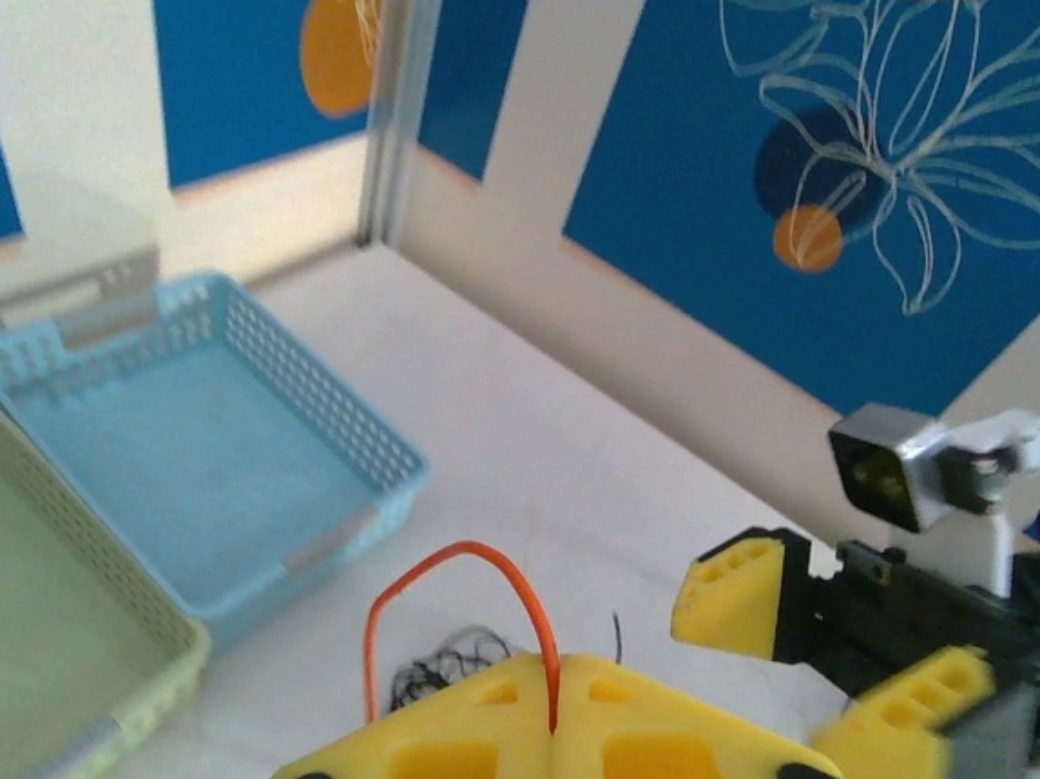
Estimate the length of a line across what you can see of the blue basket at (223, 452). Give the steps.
Real size ~ 29.3 cm
Edges: (98, 304), (335, 569)
Size in the image = sqrt((335 - 98)**2 + (569 - 304)**2) = 356 px
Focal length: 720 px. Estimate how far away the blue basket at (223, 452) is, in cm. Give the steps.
Distance from the camera = focal length * real size / size in the image = 720 * 29.3 / 356 = 59.3 cm
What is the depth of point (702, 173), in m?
0.660
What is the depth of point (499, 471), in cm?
69.1
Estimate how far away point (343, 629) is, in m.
0.540
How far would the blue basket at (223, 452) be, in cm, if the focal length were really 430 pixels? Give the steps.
Distance from the camera = focal length * real size / size in the image = 430 * 29.3 / 356 = 35.4 cm
